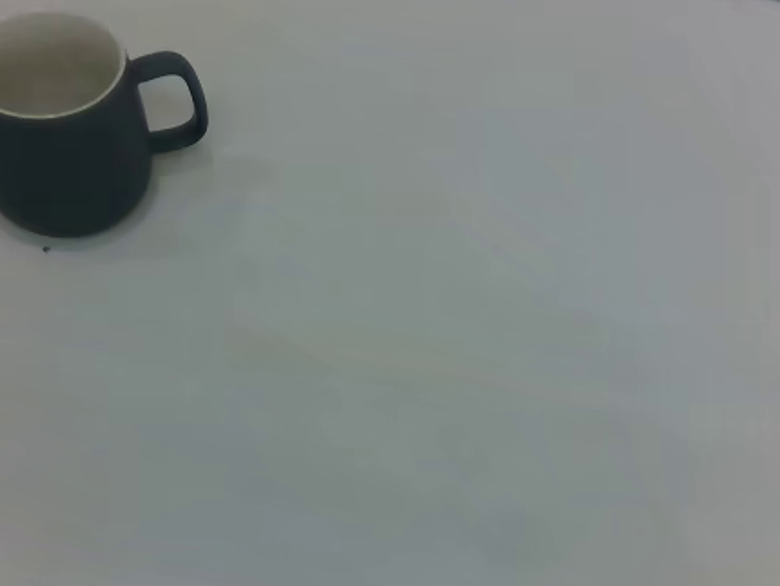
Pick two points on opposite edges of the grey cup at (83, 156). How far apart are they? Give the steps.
Real size ~ 11.0 cm
Endpoints: (83, 17), (83, 236)
Size in pixels = 236 - 17 = 219 px
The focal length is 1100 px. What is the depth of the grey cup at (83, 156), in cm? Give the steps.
Depth = focal length * real size / size in pixels = 1100 * 11.0 / 219 = 55.3 cm
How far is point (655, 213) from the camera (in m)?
0.620
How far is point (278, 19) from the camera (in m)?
0.691
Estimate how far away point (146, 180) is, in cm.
60.5
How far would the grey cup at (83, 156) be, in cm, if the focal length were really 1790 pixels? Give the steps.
Depth = focal length * real size / size in pixels = 1790 * 11.0 / 219 = 89.9 cm
